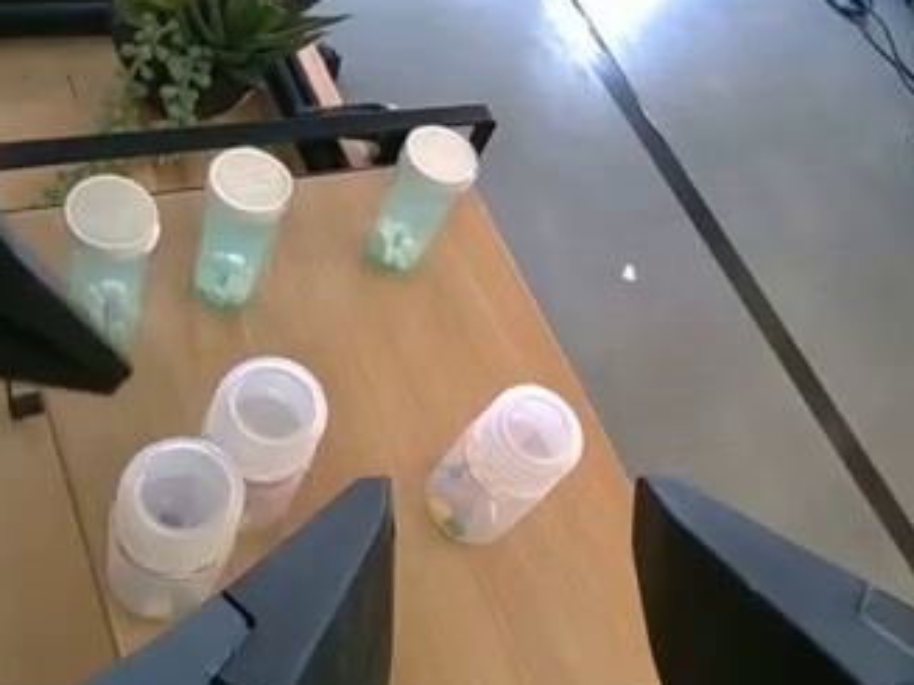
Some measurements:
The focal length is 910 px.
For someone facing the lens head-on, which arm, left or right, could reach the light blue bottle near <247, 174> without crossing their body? right
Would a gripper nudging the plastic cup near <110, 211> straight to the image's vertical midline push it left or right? right
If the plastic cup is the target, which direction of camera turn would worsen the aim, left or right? right
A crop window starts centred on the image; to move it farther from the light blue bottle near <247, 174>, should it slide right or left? right
